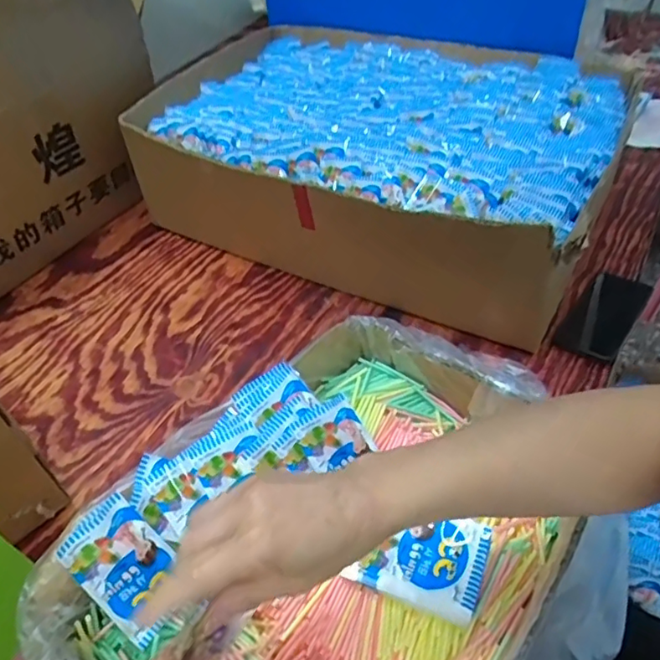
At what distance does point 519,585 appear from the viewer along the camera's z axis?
438 mm

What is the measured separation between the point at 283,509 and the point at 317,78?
98.7 centimetres

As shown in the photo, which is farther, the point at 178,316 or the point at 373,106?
the point at 373,106

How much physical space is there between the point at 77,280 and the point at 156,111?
1.058 ft

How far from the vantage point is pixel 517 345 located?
29.37 inches

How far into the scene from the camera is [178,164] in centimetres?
84.9

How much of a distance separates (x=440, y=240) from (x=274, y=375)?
0.26m

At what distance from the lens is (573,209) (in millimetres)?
728

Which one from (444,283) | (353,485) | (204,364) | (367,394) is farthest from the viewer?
(204,364)

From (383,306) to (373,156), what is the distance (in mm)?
222

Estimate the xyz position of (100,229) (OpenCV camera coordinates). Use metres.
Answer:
(-0.428, -0.186, 1.051)

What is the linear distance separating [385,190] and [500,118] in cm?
28.7

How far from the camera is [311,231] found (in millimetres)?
793

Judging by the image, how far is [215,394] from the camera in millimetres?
742

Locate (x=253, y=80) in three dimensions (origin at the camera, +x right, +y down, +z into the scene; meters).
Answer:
(-0.150, -0.487, 1.104)

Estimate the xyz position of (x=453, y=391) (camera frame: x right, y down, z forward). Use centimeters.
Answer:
(12.5, 6.2, 57.3)

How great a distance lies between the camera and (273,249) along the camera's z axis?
881mm

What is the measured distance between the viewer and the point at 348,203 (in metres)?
0.70

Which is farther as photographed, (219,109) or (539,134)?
(219,109)

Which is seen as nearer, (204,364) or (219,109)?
(204,364)

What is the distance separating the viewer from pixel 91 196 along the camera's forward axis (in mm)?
1014

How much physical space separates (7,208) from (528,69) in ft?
3.00

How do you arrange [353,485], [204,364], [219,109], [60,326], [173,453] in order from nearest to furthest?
[353,485], [173,453], [204,364], [60,326], [219,109]
